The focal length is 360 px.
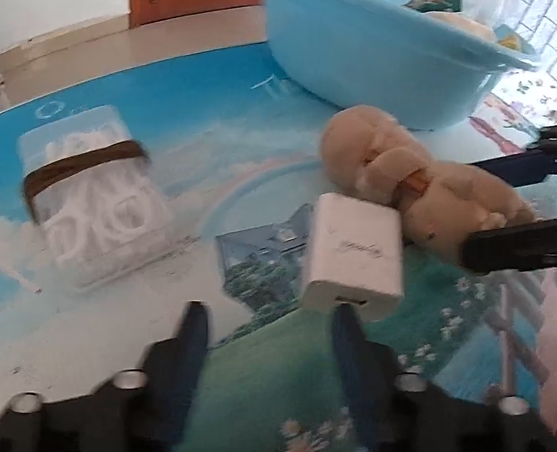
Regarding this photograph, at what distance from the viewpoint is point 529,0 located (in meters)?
1.00

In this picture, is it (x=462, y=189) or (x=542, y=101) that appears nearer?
(x=462, y=189)

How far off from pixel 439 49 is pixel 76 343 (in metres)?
0.22

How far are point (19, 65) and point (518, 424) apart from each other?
169.7 centimetres

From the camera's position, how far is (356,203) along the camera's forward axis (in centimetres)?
15.3

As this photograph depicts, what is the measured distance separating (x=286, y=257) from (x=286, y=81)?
0.16 metres

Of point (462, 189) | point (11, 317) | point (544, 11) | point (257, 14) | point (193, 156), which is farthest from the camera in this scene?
point (257, 14)

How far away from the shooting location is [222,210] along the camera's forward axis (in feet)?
0.56

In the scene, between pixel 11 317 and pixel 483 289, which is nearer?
pixel 11 317

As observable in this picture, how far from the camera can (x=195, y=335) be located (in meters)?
0.10

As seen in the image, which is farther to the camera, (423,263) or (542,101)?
(542,101)

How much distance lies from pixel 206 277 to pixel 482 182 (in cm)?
12.7

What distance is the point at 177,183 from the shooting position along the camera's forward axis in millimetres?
177

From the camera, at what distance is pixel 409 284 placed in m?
0.16

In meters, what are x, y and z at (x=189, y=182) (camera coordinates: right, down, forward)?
(-0.045, -0.022, 0.178)

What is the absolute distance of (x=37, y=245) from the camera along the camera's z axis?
5.41 inches

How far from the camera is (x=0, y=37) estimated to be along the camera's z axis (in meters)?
0.96

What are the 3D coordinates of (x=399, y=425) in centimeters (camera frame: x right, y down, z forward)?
(2.7, 4.4, 6.8)

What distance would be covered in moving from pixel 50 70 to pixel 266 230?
4.686 feet

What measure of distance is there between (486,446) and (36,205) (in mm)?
166

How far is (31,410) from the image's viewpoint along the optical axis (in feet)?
0.20

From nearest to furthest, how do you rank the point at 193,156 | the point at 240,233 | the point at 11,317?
the point at 11,317 → the point at 240,233 → the point at 193,156

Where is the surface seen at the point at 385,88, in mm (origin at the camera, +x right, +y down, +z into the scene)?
(67, -85, 207)
